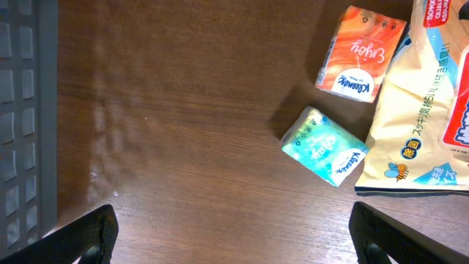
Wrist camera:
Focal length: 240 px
Prompt: How long is the teal packet seen at (318, 143) in reality?
a. 3.0 inches b. 5.0 inches c. 1.8 inches d. 8.5 inches
Response: a

Prompt: Can you estimate how wide the teal packet seen at (318, 143) actually is?
a. 1.5 inches b. 2.1 inches c. 1.0 inches d. 0.7 inches
Response: b

